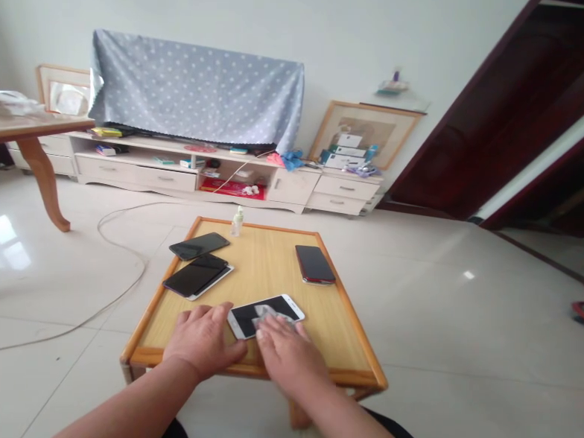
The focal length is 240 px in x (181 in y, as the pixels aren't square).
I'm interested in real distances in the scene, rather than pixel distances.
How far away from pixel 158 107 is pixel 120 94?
0.904 ft

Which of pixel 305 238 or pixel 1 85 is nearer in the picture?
pixel 305 238

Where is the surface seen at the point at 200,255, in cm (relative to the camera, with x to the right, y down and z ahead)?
(-23.9, 12.8, 58.9)

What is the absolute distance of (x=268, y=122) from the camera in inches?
64.45

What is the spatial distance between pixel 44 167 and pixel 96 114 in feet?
3.24

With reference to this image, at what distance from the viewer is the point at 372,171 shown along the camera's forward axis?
189.9 cm

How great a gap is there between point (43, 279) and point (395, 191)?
2581 millimetres

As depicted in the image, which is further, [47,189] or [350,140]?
[350,140]

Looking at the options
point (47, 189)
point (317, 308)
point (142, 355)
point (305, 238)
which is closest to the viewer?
point (142, 355)

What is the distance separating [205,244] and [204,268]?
11.2cm

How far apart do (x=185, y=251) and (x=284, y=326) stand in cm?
32.8

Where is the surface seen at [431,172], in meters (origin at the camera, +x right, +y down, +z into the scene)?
(1.163, -0.537, 2.330)

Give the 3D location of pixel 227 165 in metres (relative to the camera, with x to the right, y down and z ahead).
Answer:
(-0.547, -0.598, 1.913)

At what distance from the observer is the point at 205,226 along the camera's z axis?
740mm

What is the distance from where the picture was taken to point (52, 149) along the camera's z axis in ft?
4.70

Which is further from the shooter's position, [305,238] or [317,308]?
[305,238]

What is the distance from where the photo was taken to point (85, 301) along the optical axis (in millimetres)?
820

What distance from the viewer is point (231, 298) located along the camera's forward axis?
0.50 m

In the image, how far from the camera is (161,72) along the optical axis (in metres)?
1.34

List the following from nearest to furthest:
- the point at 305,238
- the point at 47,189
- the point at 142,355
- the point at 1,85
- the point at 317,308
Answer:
the point at 142,355
the point at 317,308
the point at 305,238
the point at 47,189
the point at 1,85

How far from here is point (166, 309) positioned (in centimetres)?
43.0

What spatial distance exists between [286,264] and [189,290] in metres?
0.28

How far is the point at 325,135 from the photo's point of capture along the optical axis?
1.98 meters
